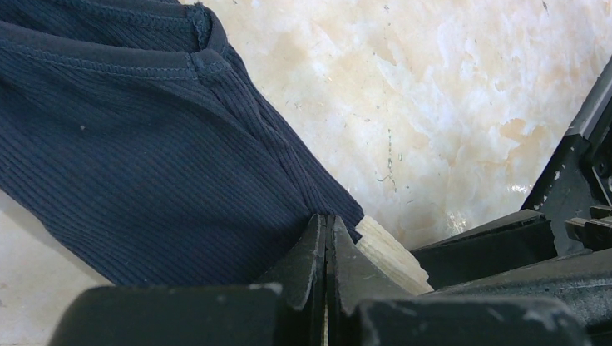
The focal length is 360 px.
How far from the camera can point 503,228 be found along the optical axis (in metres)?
0.17

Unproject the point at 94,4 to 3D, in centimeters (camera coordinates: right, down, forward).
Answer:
(-6.6, -5.3, 11.6)

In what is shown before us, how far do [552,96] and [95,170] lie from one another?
0.959 feet

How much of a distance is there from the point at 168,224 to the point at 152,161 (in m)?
0.02

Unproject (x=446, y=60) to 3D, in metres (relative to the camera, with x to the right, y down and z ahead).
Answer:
(0.082, -0.065, 0.205)

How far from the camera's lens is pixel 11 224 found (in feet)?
0.37

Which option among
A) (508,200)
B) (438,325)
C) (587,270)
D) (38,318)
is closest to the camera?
(438,325)

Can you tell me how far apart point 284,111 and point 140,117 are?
0.190 feet

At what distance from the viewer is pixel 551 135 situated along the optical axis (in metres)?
0.25

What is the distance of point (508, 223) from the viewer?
0.553ft

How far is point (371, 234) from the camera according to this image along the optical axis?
0.510 ft

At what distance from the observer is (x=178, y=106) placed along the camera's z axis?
0.410 ft

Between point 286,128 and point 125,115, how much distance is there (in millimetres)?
58

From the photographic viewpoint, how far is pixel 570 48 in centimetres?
27.3

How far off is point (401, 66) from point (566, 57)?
6.98 inches

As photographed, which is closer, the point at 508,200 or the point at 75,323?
the point at 75,323

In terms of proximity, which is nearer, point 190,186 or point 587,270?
point 587,270

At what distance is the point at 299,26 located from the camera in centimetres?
16.2

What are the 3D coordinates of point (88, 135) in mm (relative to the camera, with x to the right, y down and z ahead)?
(-68, -12, 116)

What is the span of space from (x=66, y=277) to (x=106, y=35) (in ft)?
0.26

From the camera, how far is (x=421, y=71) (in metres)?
0.20

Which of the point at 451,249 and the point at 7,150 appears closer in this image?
the point at 7,150

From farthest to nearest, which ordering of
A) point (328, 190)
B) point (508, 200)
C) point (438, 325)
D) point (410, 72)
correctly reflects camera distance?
point (508, 200), point (410, 72), point (328, 190), point (438, 325)
